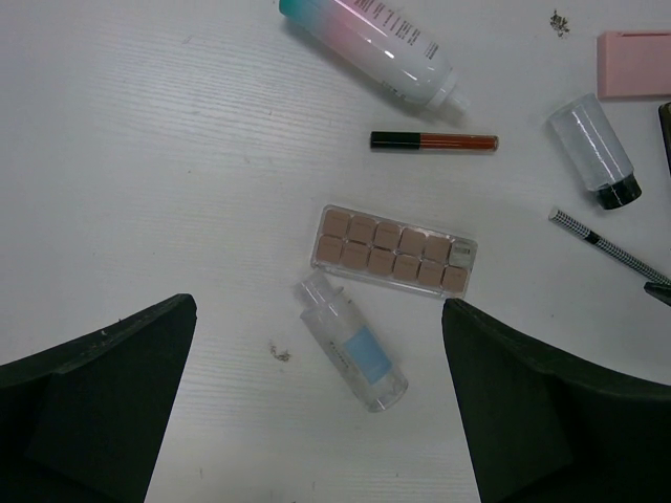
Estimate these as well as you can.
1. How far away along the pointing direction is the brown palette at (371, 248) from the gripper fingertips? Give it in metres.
0.129 metres
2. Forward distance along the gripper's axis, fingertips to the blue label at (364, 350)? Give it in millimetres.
56 millimetres
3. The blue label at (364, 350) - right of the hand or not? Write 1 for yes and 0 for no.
1
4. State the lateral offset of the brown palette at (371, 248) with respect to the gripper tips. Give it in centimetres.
right by 3.6 centimetres
